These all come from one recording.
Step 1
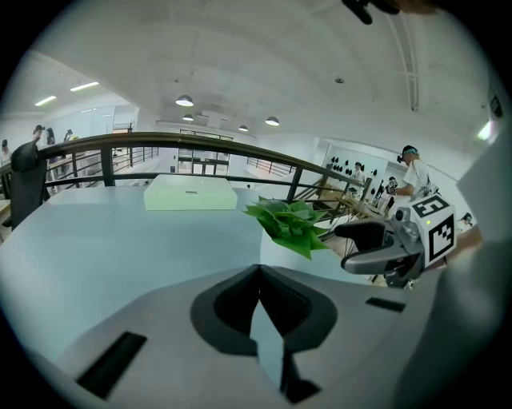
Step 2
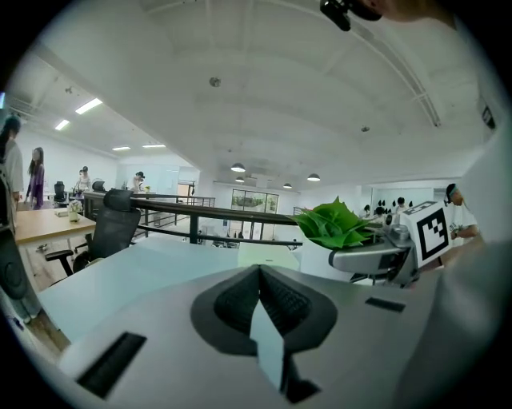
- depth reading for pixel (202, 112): 9.7 ft.
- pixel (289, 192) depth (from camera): 25.4 ft.
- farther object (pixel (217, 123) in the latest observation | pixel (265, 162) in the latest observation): Pixel (265, 162) in the latest observation.
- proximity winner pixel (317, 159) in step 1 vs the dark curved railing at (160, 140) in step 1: The dark curved railing at (160, 140) in step 1.
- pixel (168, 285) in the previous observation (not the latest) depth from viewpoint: 0.5 ft.
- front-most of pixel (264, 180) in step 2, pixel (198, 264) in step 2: Pixel (198, 264) in step 2.
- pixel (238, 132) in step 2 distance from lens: 13.1 ft.
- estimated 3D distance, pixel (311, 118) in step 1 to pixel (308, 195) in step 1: 9.6 ft.
